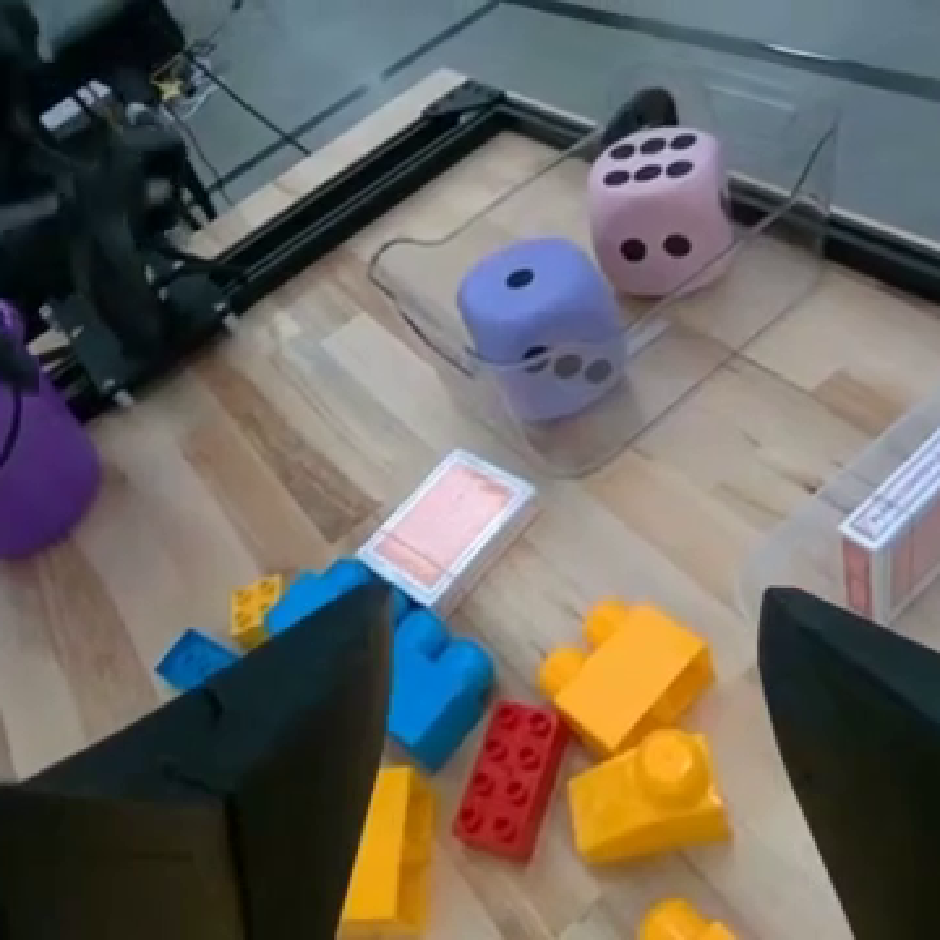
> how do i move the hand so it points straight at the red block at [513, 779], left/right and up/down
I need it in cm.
Slide 0.5 cm to the left and 20.4 cm down.
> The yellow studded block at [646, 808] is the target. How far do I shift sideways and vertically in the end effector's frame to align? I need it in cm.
The sideways and vertical offset from the gripper's axis to the yellow studded block at [646, 808] is 4.7 cm to the right and 18.7 cm down.
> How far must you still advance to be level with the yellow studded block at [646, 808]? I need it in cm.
Looks like 17.3 cm.
